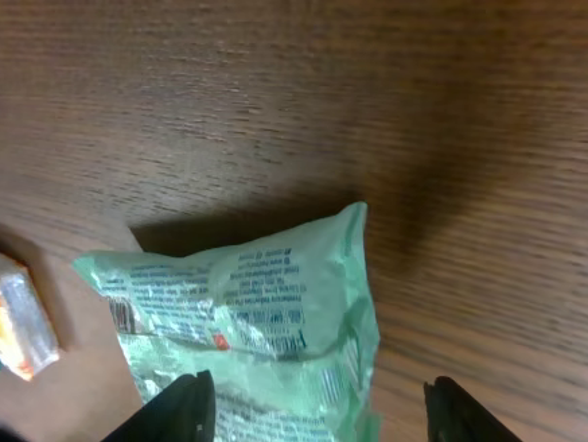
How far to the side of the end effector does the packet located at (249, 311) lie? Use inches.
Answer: Left 0.6 inches.
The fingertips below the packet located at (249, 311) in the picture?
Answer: Yes.
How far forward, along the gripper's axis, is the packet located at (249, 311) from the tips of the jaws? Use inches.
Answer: 0.6 inches.
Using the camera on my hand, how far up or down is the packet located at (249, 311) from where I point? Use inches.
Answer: Up 0.5 inches.
